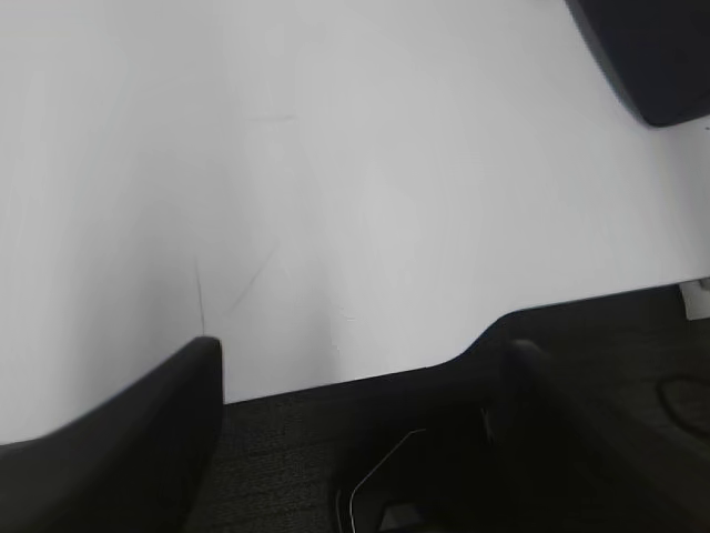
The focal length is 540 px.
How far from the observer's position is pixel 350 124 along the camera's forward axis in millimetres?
363

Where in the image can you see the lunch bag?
(655, 57)

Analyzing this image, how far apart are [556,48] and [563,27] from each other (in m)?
0.019

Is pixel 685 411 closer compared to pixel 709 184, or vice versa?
pixel 709 184

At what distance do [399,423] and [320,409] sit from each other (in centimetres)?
15.8

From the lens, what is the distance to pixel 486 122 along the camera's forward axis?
1.203ft

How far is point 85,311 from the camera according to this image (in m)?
0.327

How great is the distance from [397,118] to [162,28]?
0.172 meters

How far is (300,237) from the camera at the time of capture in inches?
13.52

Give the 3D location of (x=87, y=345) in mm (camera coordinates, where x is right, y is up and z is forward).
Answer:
(-157, -57, 322)

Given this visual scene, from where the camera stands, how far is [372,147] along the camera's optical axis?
14.15 inches

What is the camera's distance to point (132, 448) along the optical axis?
0.244ft

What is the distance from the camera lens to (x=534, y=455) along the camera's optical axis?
10.0 cm

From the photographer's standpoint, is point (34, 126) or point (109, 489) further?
point (34, 126)

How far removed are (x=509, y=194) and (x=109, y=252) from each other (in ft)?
0.836

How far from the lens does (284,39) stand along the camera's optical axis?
1.236ft

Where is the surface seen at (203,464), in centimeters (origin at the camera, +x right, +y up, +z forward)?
(-3.0, -4.2, 10.8)
